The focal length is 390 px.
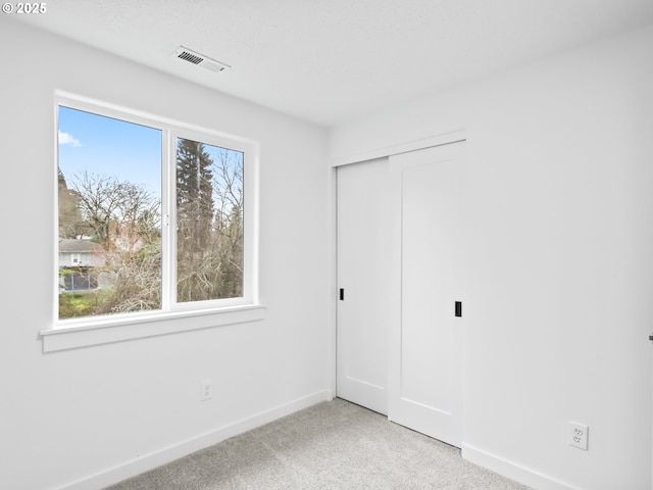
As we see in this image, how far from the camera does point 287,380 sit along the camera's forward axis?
3.10 metres

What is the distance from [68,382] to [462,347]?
230 centimetres

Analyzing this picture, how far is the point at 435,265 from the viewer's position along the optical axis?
8.93ft

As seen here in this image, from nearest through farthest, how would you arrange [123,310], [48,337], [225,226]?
[48,337] < [123,310] < [225,226]

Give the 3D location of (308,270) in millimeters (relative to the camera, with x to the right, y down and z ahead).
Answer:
(-152, 213, 3287)

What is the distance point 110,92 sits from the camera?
2.19 meters

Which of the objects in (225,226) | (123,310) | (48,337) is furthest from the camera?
(225,226)

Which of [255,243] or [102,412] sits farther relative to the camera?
[255,243]

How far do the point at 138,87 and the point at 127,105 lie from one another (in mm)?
136

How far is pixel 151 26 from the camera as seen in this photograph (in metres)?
1.87

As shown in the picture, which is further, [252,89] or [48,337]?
[252,89]

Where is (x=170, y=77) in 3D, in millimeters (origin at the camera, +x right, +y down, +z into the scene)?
(-980, -1057, 2428)

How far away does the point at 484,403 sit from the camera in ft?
7.80

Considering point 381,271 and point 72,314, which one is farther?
point 381,271

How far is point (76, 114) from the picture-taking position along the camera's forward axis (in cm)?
219

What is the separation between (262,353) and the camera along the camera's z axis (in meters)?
2.93

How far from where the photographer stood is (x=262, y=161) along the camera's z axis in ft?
9.68

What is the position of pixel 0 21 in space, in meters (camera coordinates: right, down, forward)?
(-1.54, -1.05, 1.82)

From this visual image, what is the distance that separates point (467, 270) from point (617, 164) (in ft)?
3.13

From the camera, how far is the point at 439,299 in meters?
2.69

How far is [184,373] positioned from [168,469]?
544 millimetres

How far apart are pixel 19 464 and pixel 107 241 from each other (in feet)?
3.88

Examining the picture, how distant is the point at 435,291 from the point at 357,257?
80 centimetres
